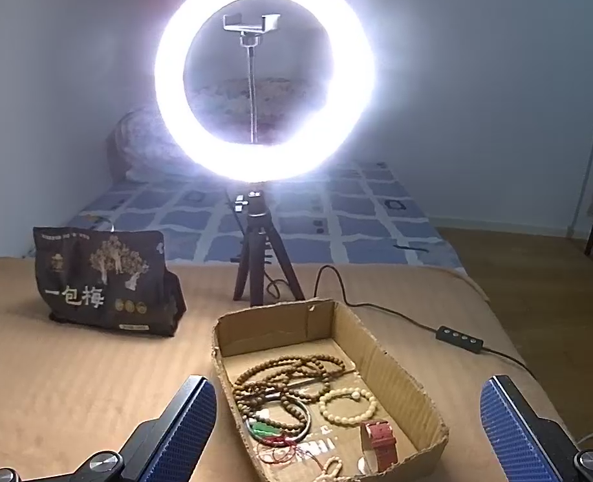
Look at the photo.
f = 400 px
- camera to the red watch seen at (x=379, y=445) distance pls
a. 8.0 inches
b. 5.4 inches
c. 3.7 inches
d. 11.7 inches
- d.
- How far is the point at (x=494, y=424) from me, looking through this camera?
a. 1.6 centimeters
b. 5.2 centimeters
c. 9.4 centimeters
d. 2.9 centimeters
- c.
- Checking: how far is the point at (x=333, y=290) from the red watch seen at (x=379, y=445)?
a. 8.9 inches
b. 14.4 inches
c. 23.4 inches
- b.
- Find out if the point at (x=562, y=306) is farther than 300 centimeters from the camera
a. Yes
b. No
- b.
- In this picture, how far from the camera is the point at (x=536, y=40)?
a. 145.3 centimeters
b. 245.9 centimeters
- a.
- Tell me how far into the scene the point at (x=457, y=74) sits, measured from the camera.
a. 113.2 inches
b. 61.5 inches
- b.
